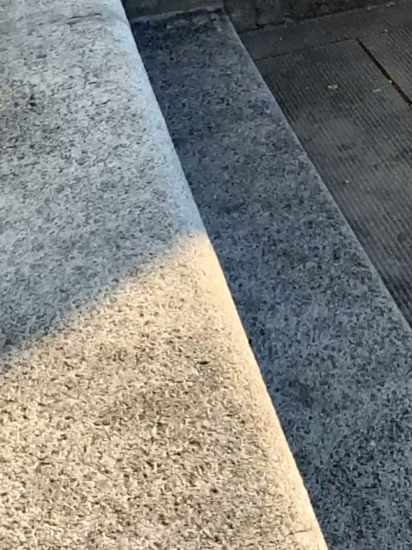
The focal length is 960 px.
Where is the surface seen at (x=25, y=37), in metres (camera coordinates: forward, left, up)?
(1.76, 0.33, 0.43)

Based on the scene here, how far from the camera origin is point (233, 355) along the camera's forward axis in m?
1.04

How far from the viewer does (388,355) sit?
1849 millimetres

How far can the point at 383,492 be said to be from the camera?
1.56m

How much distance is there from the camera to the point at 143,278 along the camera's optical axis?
3.79ft

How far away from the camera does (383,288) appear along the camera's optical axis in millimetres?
2133

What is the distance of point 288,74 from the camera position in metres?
3.02

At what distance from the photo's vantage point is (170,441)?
941 millimetres

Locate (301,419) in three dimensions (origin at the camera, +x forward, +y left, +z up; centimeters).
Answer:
(169, -17, -26)

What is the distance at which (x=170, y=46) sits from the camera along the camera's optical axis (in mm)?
3029

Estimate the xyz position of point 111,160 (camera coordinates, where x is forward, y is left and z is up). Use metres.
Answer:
(1.38, 0.13, 0.16)

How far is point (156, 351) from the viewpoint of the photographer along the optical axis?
1.05 meters
